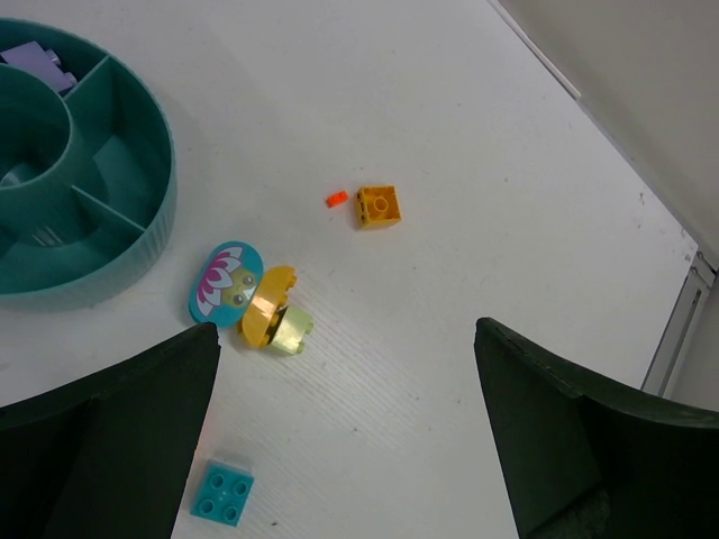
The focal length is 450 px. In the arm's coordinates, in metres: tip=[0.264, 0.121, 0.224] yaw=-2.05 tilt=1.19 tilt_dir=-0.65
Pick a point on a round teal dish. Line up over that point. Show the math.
Round teal dish: pixel (88, 184)
Going straight down, the gripper lands at: (252, 368)
Offset right in the image ≈ -0.107 m
Offset up in the image ≈ 0.090 m
Image right, in the arm's axes = (cos(yaw), sin(yaw)) = (cos(-2.05), sin(-2.05)) = (-0.461, -0.887)
Image up, in the arm's axes = (-sin(yaw), cos(yaw)) = (0.887, -0.461)
Move = offset right × image right + offset up × image up = -0.107 × (-0.461, -0.887) + 0.090 × (0.887, -0.461) = (0.129, 0.053) m
Target = tip + move = (0.264, 0.121) + (0.129, 0.053) = (0.393, 0.174) m
Distance to move = √(0.129² + 0.053²) = 0.139 m
Already lined up (within 0.02 m)? 0.139 ≥ 0.02, so no
